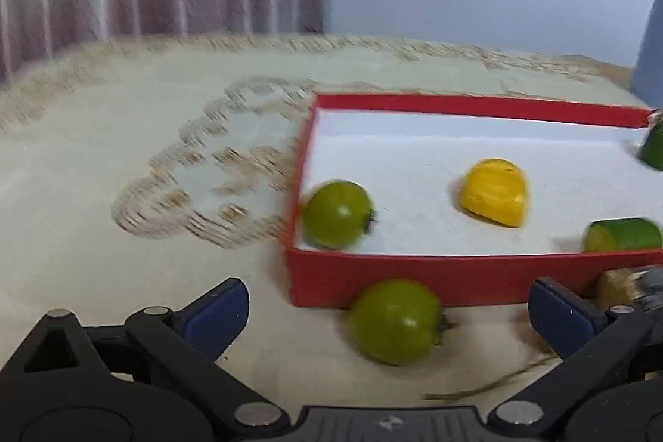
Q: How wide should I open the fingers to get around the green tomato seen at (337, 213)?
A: The green tomato seen at (337, 213) measures 3.9 centimetres across.
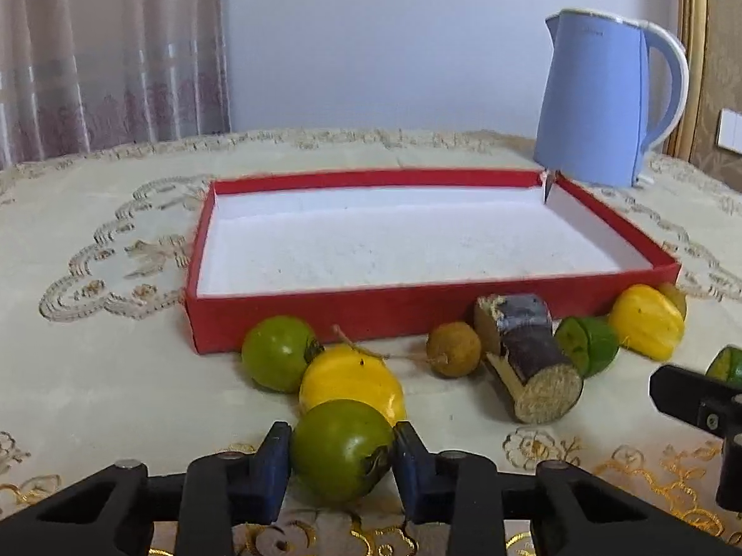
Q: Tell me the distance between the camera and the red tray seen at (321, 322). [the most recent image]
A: The red tray seen at (321, 322) is at a depth of 23.1 centimetres.
